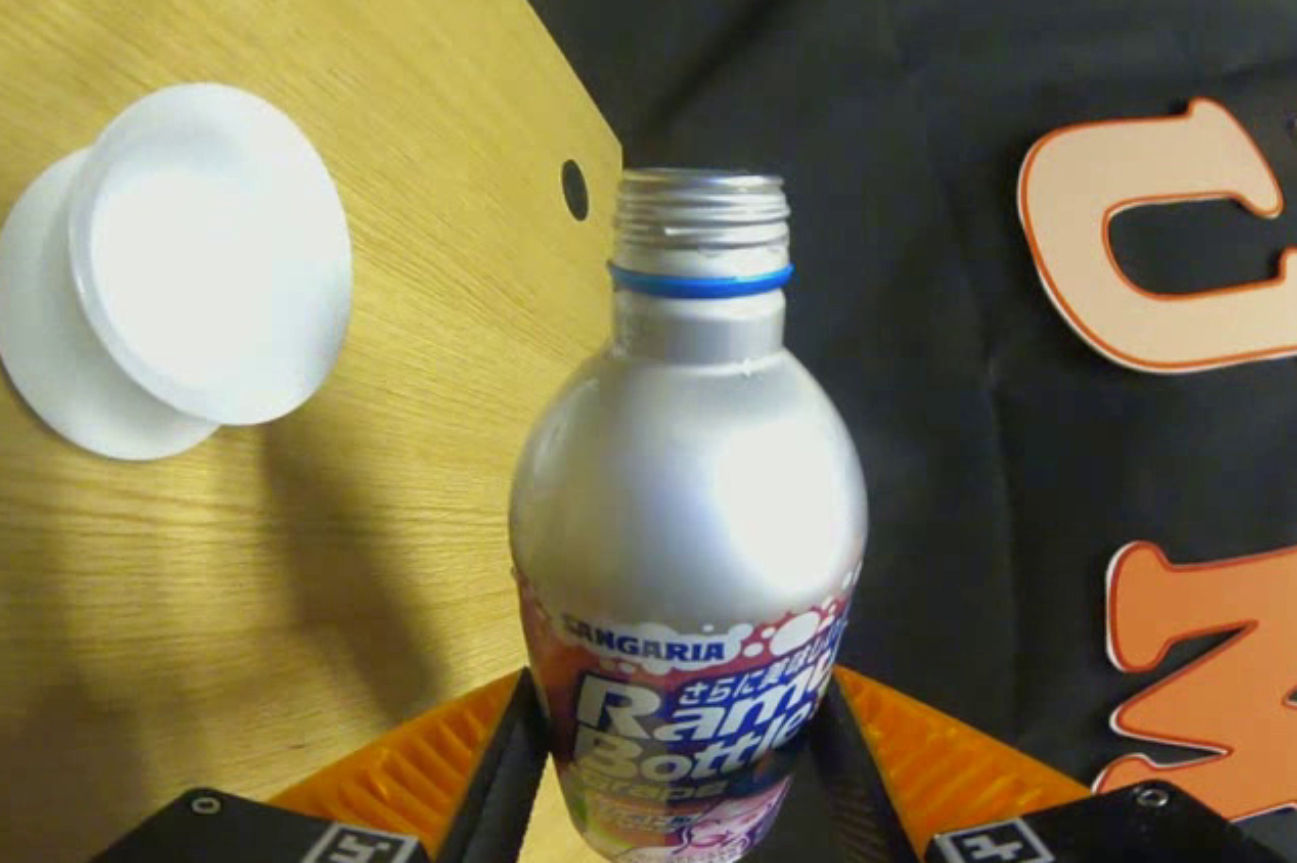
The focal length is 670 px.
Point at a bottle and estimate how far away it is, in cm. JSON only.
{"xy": [688, 489], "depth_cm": 9.1}
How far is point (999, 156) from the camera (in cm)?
44.5
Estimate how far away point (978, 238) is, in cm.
46.7
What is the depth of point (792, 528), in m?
0.09
